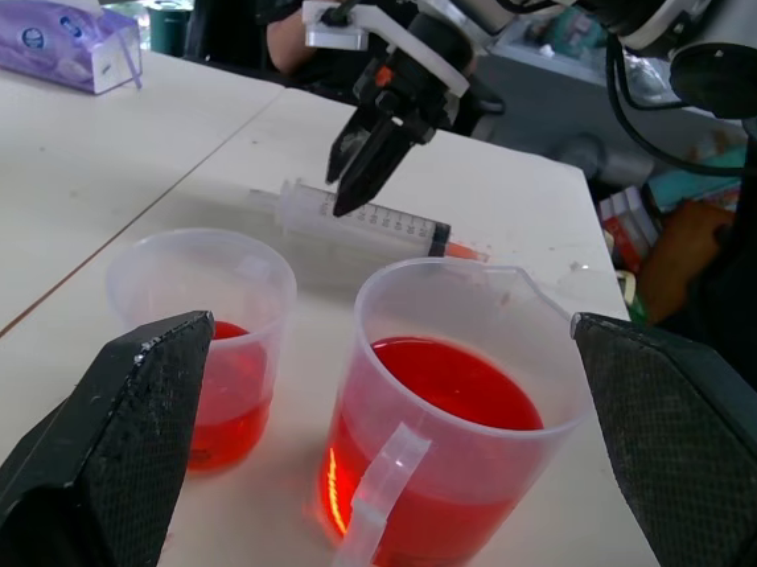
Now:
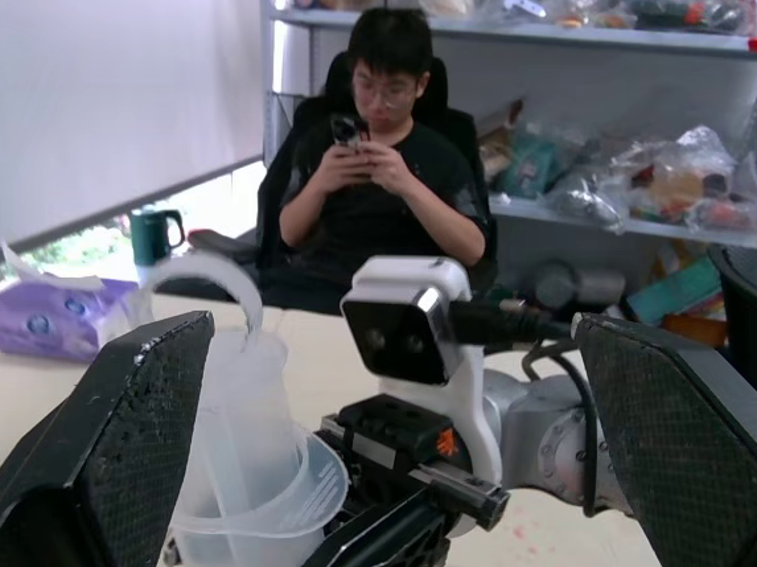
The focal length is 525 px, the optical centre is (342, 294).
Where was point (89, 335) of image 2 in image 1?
[83, 57]
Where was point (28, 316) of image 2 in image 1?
[23, 28]
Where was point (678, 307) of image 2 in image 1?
[698, 192]
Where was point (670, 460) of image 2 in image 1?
on the gripper
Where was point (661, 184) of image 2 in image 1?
hidden
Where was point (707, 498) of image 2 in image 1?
on the gripper
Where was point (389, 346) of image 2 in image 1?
moved
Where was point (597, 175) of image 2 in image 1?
hidden
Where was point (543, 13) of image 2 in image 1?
out of view
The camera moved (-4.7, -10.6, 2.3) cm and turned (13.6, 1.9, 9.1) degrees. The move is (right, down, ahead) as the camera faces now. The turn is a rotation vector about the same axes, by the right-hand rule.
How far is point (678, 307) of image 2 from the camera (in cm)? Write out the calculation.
Same point in image 1: (698, 192)
Lens distortion: small
With the camera's turn undone = (698, 192) rotated by (-13.6, -1.9, -9.1) degrees = (654, 267)
Shift in y = 267 - 307 = -40 px
Pixels from centre = 267 - 294 = -27 px
Depth = (focal length * move down - pixels from centre * move ahead) / shift = (525 * (-10.6) - (-27) * 2.3) / (-40) = (-5565 - (-62.1)) / (-40) = -5502.9 / (-40) = 137.6 cm
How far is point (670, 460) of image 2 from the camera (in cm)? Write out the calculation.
Same point in image 1: it moves with the camera, so can't triangulate
Depth by eye ~ 7.3 cm
